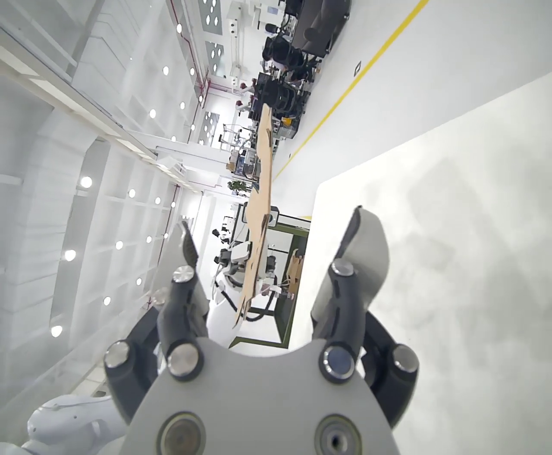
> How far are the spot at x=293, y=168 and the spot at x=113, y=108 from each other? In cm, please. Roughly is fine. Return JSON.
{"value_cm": 399}
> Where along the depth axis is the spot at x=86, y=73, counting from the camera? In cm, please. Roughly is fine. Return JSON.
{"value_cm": 343}
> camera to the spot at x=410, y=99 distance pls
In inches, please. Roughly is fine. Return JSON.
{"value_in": 48}
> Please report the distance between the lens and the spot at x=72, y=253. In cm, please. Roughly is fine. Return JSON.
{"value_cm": 412}
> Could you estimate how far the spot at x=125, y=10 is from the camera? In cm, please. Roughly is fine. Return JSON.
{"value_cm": 369}
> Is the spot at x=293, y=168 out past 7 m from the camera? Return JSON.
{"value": false}
